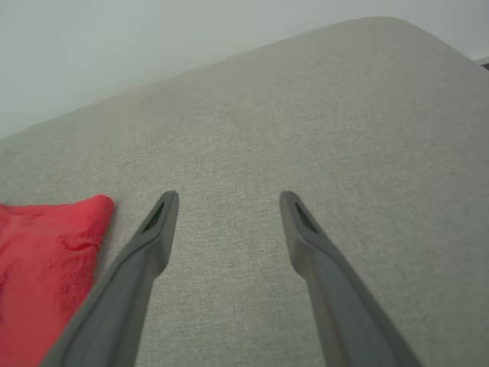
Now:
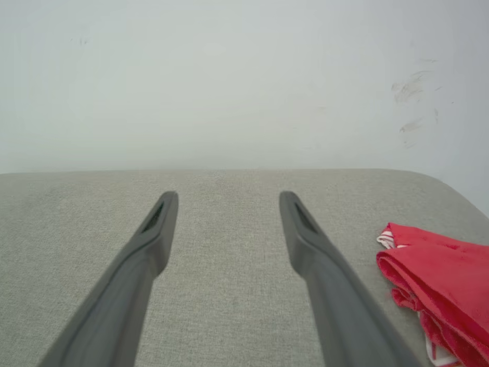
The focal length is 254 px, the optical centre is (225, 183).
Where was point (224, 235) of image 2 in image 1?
[168, 136]
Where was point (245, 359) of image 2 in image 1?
[197, 231]
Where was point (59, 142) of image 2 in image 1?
[3, 108]
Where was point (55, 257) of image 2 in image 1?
[19, 206]
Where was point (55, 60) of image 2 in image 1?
out of view
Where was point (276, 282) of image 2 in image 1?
[220, 161]
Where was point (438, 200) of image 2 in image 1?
[389, 37]
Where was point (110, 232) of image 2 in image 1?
[63, 169]
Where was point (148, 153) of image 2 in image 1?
[95, 89]
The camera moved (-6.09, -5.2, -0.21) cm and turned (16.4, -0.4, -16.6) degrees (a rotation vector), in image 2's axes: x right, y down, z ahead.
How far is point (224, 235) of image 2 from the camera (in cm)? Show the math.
Match in image 1: (168, 136)
Lens distortion: small
With the camera's turn undone = (168, 136) rotated by (-16.4, 0.4, 16.6) degrees = (176, 195)
Parallax in x = 176 - 224 = -48 px
Pixels from centre = 176 - 225 = -49 px
Depth = (focal length * move right - pixels from centre * move ahead) / parallax = (254 * (-6.09) - (-49) * (-0.21)) / (-48) = (-1546.86 - 10.29) / (-48) = -1557.15 / (-48) = 32.4 cm
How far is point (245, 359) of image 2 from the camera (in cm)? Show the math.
Match in image 1: (197, 231)
Lens distortion: small
With the camera's turn undone = (197, 231) rotated by (-16.4, 0.4, 16.6) degrees = (171, 300)
Parallax in x = 171 - 245 = -74 px
Pixels from centre = 171 - 225 = -54 px
Depth = (focal length * move right - pixels from centre * move ahead) / parallax = (254 * (-6.09) - (-54) * (-0.21)) / (-74) = (-1546.86 - 11.34) / (-74) = -1558.2 / (-74) = 21.1 cm
